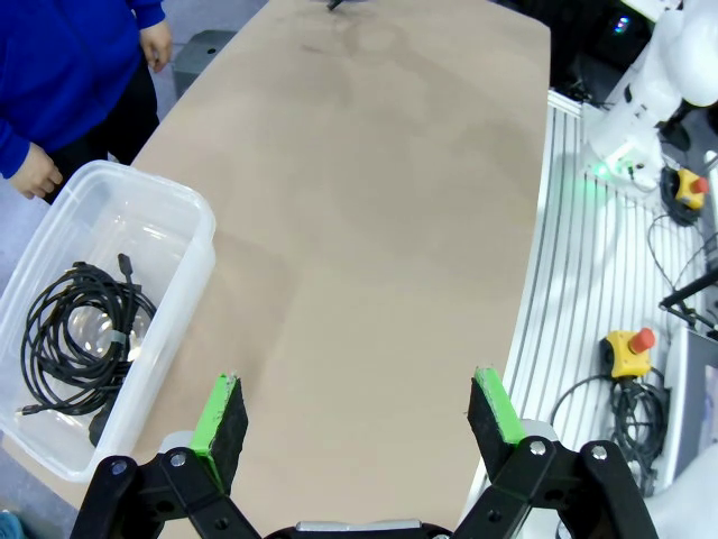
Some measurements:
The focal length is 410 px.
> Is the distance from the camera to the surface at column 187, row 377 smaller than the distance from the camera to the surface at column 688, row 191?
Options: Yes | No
Yes
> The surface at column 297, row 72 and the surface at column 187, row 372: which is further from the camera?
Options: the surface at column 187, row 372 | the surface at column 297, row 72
the surface at column 297, row 72
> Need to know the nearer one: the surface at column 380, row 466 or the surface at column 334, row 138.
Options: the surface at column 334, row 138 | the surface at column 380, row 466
the surface at column 380, row 466
